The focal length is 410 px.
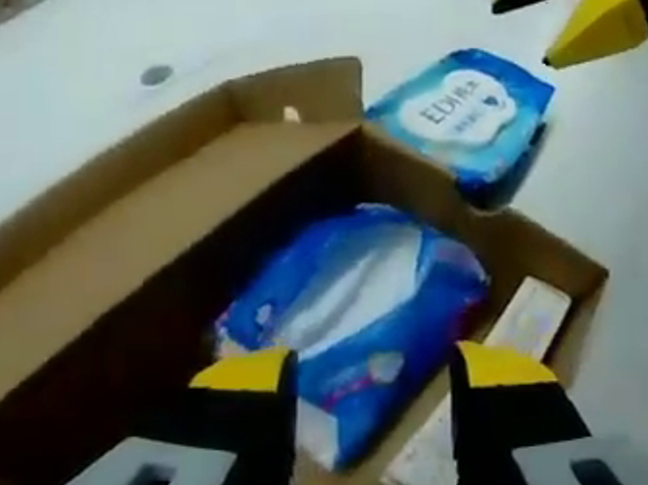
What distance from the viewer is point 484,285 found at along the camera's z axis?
208 millimetres

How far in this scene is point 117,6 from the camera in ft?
1.776

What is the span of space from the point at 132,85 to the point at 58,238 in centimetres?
22.1

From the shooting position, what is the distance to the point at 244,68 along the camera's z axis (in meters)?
0.402

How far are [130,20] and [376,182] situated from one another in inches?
20.29

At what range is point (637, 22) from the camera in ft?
0.348

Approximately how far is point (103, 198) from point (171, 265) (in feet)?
0.483

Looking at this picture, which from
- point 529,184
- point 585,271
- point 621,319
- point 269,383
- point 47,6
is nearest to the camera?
point 269,383

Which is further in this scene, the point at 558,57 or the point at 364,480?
the point at 364,480

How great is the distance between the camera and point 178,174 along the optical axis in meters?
0.280

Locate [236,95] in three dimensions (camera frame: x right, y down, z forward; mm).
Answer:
(-74, -118, 315)

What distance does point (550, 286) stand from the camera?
0.179m

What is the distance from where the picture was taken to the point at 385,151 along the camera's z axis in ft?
0.688

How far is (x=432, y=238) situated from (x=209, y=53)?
0.361 m

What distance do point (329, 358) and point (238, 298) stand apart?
56mm

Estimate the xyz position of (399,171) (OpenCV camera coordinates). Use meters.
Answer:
(0.040, -0.038, 0.211)

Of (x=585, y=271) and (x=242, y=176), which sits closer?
(x=585, y=271)

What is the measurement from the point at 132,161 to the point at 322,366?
20.8cm

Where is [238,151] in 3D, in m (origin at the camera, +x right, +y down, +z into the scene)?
(-0.058, -0.059, 0.265)

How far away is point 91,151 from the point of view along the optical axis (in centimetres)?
33.9

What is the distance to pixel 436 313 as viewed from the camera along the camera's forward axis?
18.7 cm

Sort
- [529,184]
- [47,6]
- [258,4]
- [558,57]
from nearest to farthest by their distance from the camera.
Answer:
[558,57] → [529,184] → [258,4] → [47,6]

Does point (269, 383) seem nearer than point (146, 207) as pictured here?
Yes
